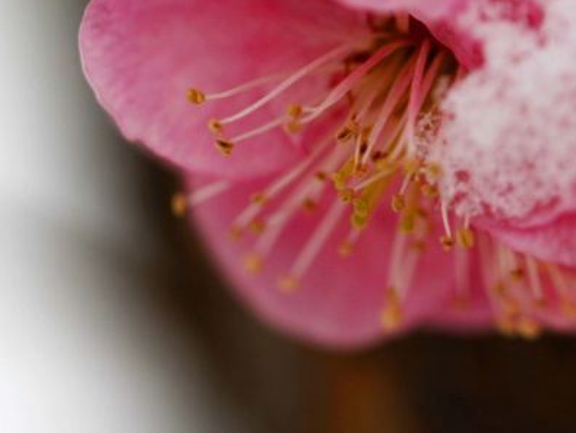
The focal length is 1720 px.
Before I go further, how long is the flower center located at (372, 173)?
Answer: 1.4 centimeters
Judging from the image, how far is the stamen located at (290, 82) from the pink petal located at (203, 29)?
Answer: 0.3 centimeters
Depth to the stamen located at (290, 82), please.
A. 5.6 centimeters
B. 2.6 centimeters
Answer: A
